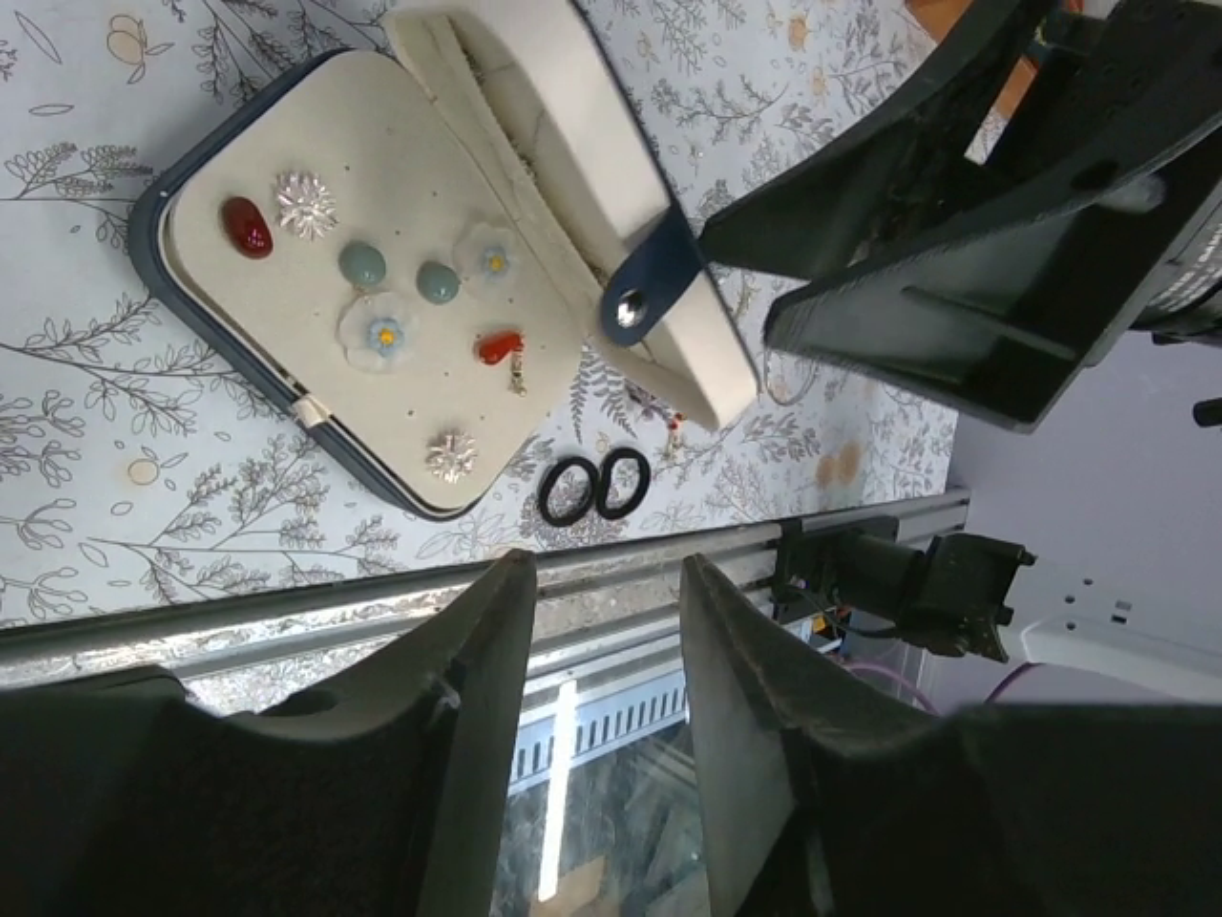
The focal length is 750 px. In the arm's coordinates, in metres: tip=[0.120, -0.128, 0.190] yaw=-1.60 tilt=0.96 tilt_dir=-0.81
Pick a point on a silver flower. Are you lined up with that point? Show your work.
Silver flower: pixel (308, 201)
Where the gripper would land if lowered vertically: (250, 431)
Error right in the picture ≈ 0.014 m
Error up in the picture ≈ 0.078 m
Picture right, in the arm's axes = (cos(yaw), sin(yaw)) = (cos(-1.60), sin(-1.60)) = (-0.029, -1.000)
Picture up, in the arm's axes = (-sin(yaw), cos(yaw)) = (1.000, -0.029)
Move = error right · picture right + error up · picture up = 0.014 · (-0.029, -1.000) + 0.078 · (1.000, -0.029) = (0.078, -0.016) m
Goal = tip + move = (0.120, -0.128) + (0.078, -0.016) = (0.198, -0.144) m
Length of the move = √(0.078² + (-0.016)²) = 0.080 m
Lined up (within 0.02 m)? 0.080 ≥ 0.02, so no
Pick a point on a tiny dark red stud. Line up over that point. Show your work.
Tiny dark red stud: pixel (249, 230)
Where the gripper would land if lowered vertically: (250, 431)
Error right in the picture ≈ -0.006 m
Error up in the picture ≈ 0.069 m
Picture right, in the arm's axes = (cos(yaw), sin(yaw)) = (cos(-1.60), sin(-1.60)) = (-0.029, -1.000)
Picture up, in the arm's axes = (-sin(yaw), cos(yaw)) = (1.000, -0.029)
Move = error right · picture right + error up · picture up = -0.006 · (-0.029, -1.000) + 0.069 · (1.000, -0.029) = (0.069, 0.004) m
Goal = tip + move = (0.120, -0.128) + (0.069, 0.004) = (0.189, -0.124) m
Length of the move = √(0.069² + 0.004²) = 0.069 m
Lined up before moving (within 0.02 m)? 0.069 ≥ 0.02, so no
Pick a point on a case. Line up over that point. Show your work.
Case: pixel (426, 134)
Where the gripper would land if lowered vertically: (250, 431)
Error right in the picture ≈ 0.059 m
Error up in the picture ≈ 0.104 m
Picture right, in the arm's axes = (cos(yaw), sin(yaw)) = (cos(-1.60), sin(-1.60)) = (-0.029, -1.000)
Picture up, in the arm's axes = (-sin(yaw), cos(yaw)) = (1.000, -0.029)
Move = error right · picture right + error up · picture up = 0.059 · (-0.029, -1.000) + 0.104 · (1.000, -0.029) = (0.102, -0.062) m
Goal = tip + move = (0.120, -0.128) + (0.102, -0.062) = (0.222, -0.190) m
Length of the move = √(0.102² + (-0.062)²) = 0.119 m
Lined up before moving (within 0.02 m)? 0.119 ≥ 0.02, so no
